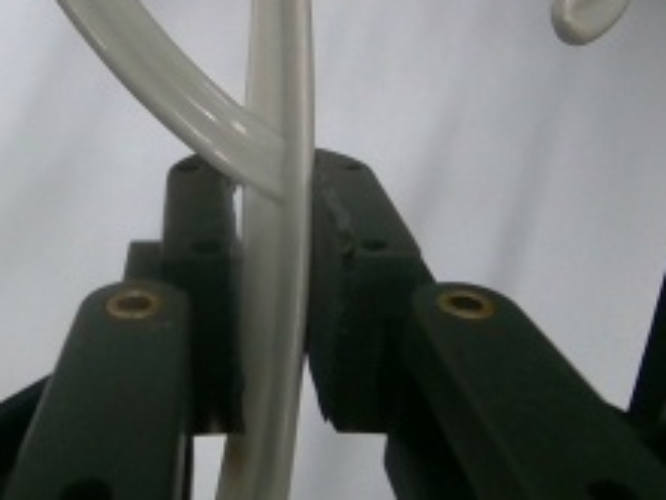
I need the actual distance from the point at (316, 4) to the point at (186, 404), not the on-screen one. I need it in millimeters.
266
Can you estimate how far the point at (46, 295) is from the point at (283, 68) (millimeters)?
174
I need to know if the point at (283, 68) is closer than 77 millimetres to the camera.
no
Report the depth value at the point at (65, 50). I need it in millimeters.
274
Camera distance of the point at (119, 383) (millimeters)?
64
